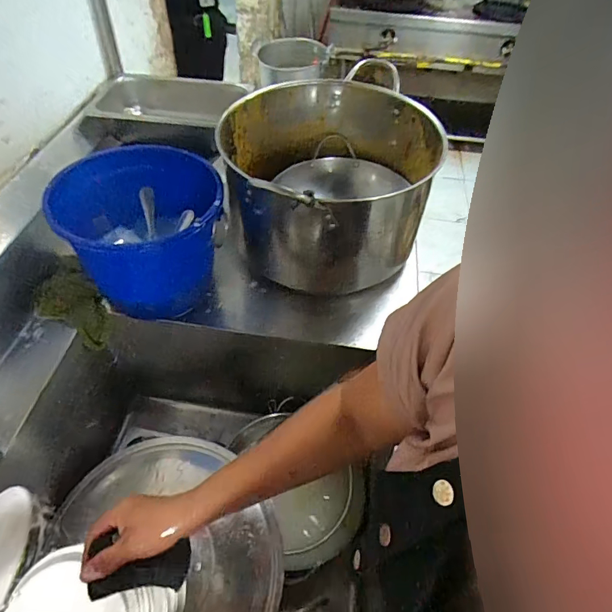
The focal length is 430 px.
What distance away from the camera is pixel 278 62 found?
234.0 centimetres

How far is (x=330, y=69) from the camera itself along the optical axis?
2428 millimetres

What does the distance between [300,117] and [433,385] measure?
64.3cm

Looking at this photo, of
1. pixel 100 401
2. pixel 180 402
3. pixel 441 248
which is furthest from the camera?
pixel 441 248

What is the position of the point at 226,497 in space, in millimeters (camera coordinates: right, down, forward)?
(-81, 193, 434)

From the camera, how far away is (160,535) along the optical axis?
0.417 metres

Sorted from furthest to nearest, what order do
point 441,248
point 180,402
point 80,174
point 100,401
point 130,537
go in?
point 441,248, point 180,402, point 100,401, point 80,174, point 130,537

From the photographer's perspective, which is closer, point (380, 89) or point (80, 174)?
point (80, 174)

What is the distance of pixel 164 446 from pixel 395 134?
63.8 cm

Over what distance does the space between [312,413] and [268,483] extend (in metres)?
0.084

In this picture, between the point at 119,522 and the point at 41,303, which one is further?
the point at 41,303

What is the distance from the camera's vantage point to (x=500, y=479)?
21.9 cm

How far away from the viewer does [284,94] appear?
722 millimetres

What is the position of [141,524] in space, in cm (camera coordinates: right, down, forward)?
(-16.1, 21.3, 41.9)

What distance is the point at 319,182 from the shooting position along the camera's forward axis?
76.8 centimetres

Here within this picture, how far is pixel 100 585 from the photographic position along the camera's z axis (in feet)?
1.320

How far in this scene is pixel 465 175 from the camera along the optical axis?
2513 millimetres

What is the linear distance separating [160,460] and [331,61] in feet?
7.769

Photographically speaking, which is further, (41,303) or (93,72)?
(93,72)

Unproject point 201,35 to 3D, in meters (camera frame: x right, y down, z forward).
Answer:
(-0.348, -0.904, 1.436)

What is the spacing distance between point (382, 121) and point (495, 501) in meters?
0.669

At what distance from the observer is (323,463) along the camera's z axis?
0.447 metres

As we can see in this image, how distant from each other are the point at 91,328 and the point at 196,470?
25.9 cm
